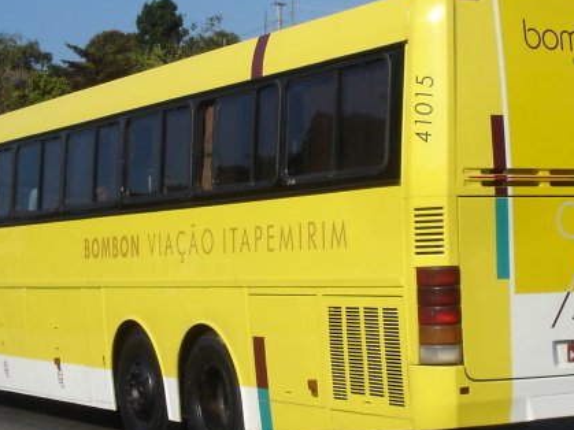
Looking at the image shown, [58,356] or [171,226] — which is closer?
[171,226]

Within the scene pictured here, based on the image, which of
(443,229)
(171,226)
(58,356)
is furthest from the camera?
(58,356)

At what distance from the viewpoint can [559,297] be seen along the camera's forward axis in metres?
8.45

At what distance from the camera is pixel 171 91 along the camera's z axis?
37.0ft

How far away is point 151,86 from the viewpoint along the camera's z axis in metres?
11.7

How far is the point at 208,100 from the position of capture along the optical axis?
10.6m

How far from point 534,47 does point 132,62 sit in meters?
65.7

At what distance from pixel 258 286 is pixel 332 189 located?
1.21 m

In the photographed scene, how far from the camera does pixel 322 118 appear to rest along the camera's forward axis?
9147 mm

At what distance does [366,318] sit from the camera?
852 centimetres

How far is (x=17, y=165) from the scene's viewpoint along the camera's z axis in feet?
47.3

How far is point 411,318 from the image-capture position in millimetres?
8072

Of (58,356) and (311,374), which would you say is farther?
(58,356)

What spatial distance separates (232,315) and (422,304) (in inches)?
95.4

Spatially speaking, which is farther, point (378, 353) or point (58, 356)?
point (58, 356)

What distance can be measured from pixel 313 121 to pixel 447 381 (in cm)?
227

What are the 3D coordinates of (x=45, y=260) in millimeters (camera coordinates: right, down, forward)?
(-2509, 478, 13506)

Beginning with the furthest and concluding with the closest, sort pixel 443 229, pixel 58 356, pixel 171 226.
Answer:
pixel 58 356
pixel 171 226
pixel 443 229

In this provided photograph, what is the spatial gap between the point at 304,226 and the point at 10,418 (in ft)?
23.0

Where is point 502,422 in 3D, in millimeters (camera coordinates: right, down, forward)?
(1355, 1307, 8136)

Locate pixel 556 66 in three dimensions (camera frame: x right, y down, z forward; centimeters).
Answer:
(179, -99, 860)

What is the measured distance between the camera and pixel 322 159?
910 cm

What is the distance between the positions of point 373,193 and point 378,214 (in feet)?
0.49
